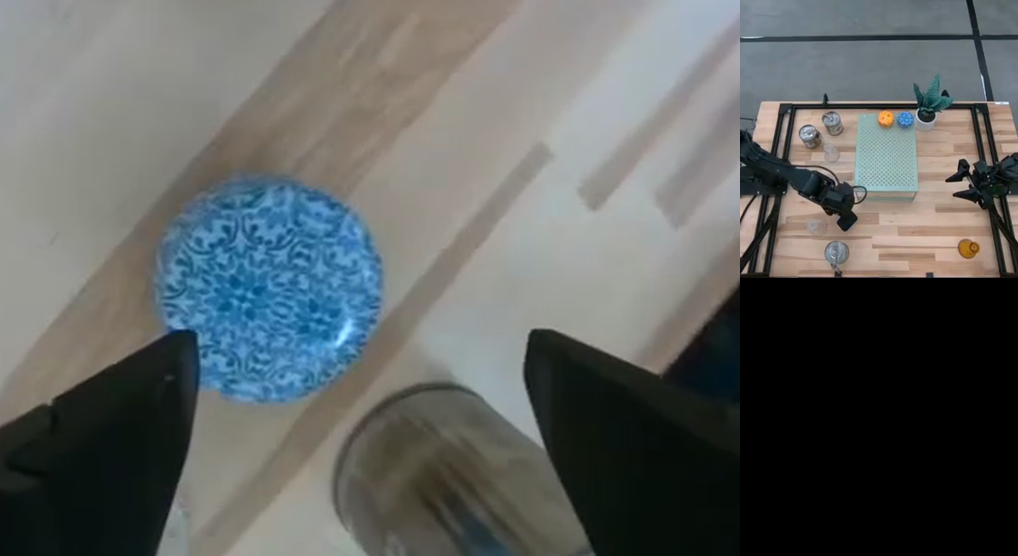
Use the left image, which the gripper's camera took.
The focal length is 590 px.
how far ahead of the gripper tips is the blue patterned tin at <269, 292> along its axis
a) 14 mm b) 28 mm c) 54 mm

c) 54 mm

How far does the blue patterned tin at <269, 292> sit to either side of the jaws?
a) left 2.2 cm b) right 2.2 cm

a) left 2.2 cm

